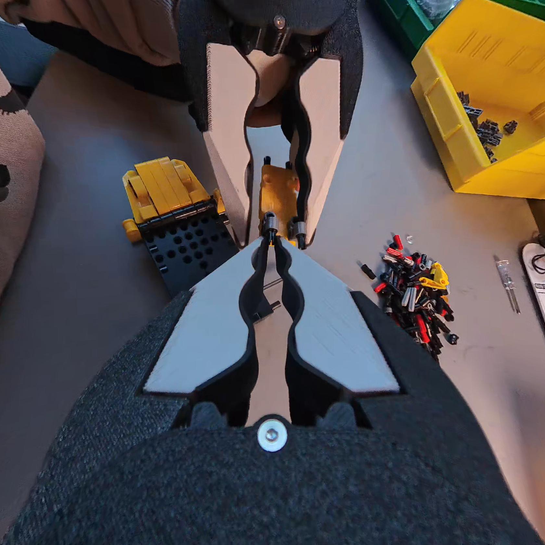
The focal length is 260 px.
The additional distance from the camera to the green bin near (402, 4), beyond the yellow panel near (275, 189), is 202 mm.
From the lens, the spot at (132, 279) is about 191 mm away.
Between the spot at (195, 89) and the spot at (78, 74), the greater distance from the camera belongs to the spot at (78, 74).
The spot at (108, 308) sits 181 mm from the camera.
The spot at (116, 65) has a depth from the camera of 239 mm.
